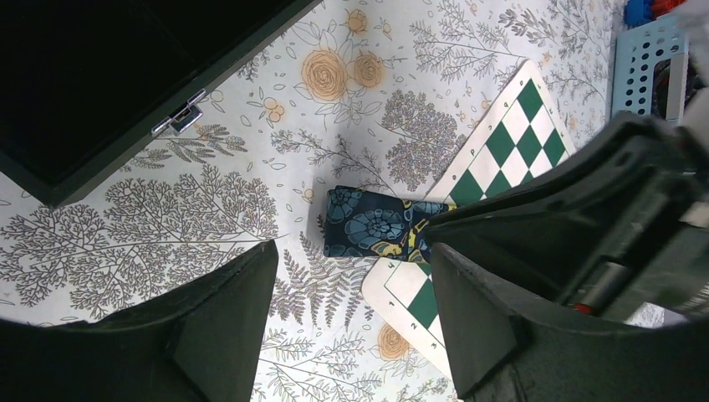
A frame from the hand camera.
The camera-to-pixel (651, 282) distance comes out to 0.148 m.
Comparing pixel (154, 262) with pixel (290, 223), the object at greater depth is pixel (290, 223).
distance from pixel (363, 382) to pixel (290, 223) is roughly 0.159 m
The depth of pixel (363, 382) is 0.316 m.
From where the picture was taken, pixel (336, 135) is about 0.288 m away.
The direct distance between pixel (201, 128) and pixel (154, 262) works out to 0.091 m.
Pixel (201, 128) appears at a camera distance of 0.236 m.
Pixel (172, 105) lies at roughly 0.159 m from the camera.
